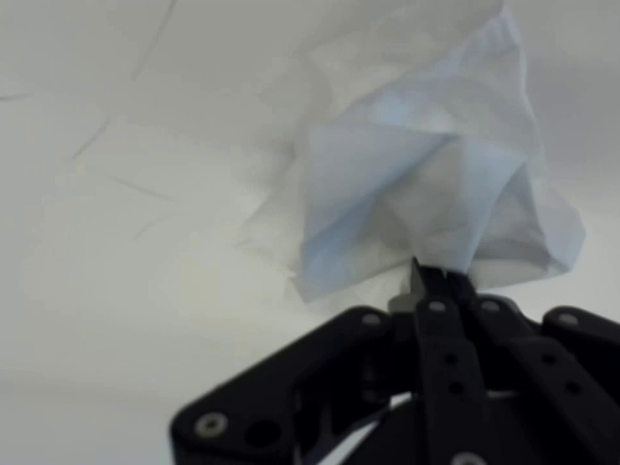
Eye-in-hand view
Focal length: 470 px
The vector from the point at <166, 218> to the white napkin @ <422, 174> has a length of 11.2 centimeters.
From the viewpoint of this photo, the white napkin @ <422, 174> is 16.0 centimeters away.
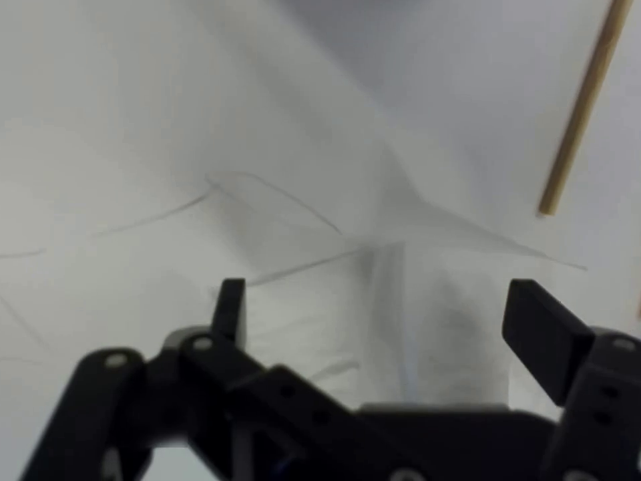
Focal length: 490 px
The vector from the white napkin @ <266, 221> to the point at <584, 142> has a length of 13.3 centimeters.
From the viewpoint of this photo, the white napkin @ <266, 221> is 18.5 centimeters away.
